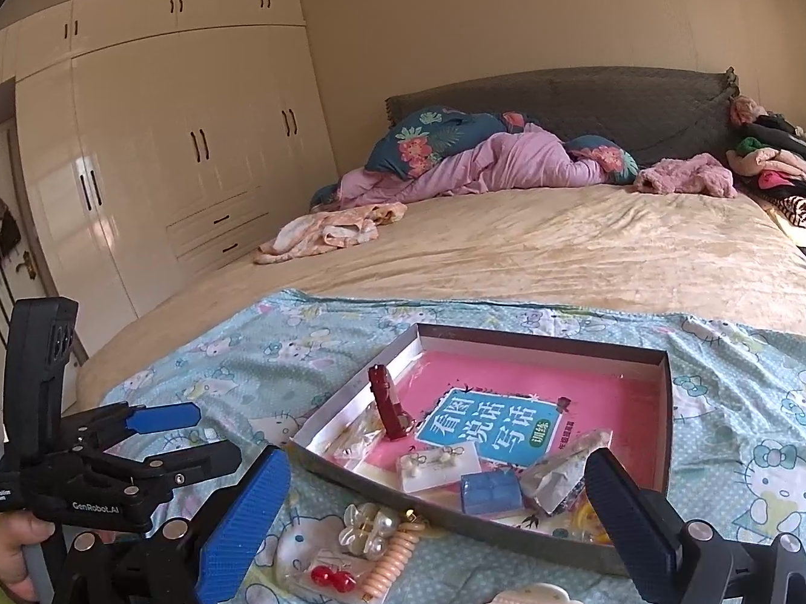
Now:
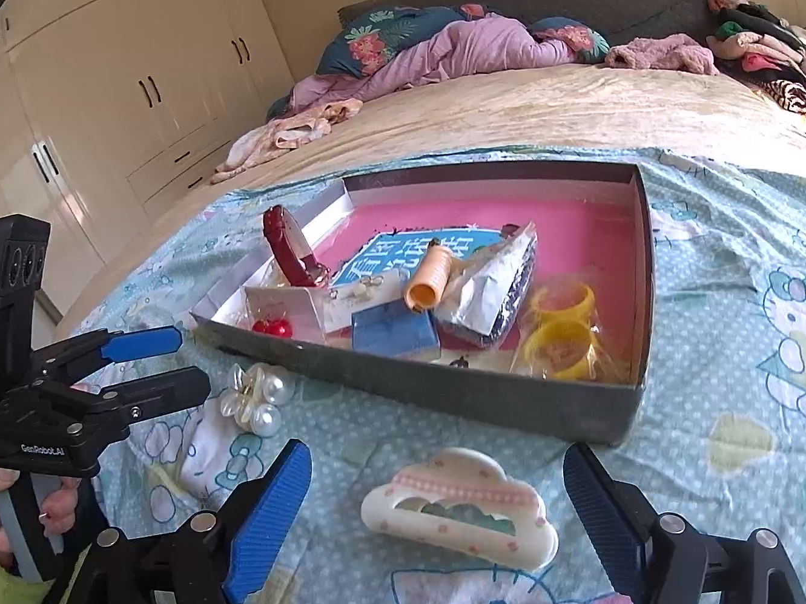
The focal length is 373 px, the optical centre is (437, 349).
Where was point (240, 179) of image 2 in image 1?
[288, 269]
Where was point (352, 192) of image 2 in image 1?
[424, 337]
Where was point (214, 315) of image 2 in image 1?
[310, 445]
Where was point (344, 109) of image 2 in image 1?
[390, 213]
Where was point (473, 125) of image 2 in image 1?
[521, 267]
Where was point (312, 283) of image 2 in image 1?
[404, 434]
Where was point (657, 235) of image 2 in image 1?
[676, 413]
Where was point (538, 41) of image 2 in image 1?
[573, 160]
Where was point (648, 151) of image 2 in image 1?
[674, 317]
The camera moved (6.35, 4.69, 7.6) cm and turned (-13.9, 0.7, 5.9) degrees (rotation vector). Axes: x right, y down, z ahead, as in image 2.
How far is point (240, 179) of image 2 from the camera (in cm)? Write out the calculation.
Match in image 1: (288, 269)
Lens distortion: too large to triangulate
Depth by eye ≈ 83.1 cm
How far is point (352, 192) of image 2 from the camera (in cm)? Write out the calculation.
Match in image 1: (424, 337)
Lens distortion: too large to triangulate
Depth by eye ≈ 37.5 cm
